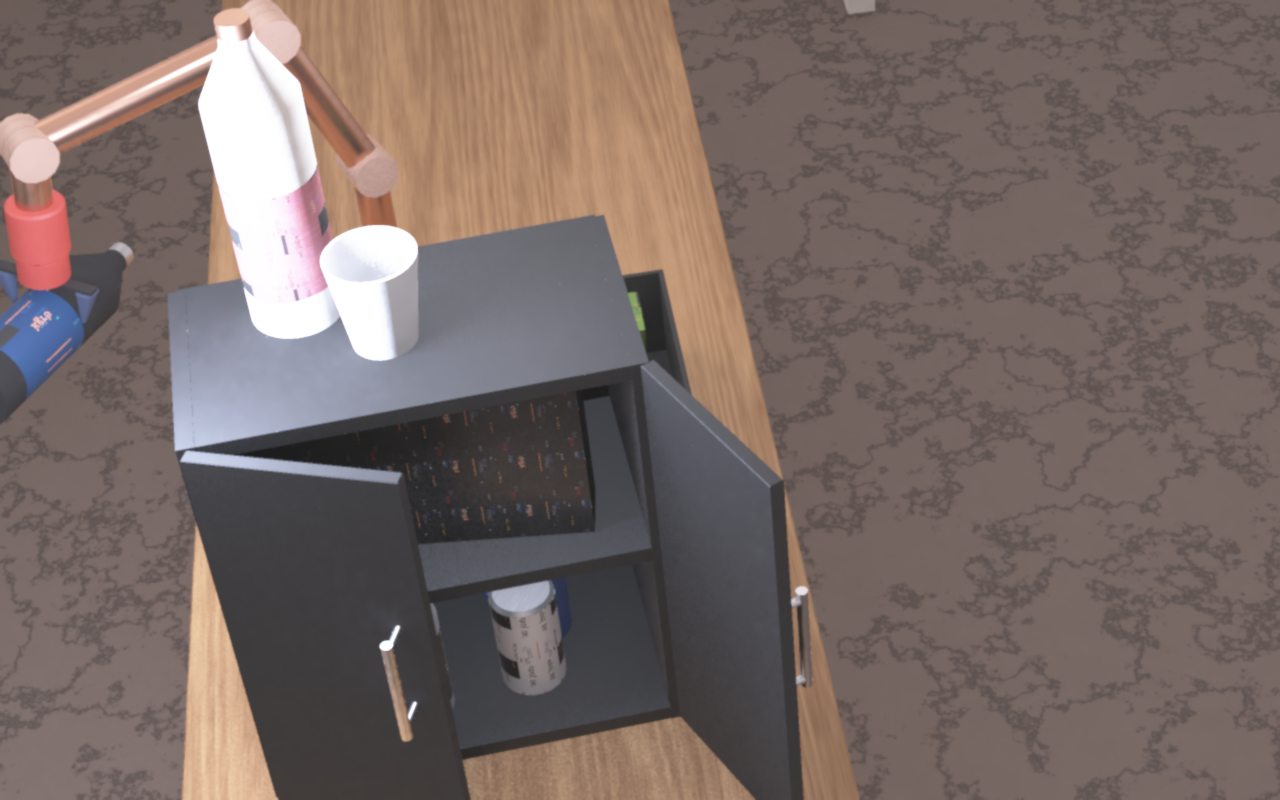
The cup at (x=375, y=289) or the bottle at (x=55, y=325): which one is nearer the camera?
The cup is the nearer one.
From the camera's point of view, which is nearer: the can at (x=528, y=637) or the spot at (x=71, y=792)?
Pretty sure it's the can at (x=528, y=637).
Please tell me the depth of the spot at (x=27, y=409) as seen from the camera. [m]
That's 3.86 m.
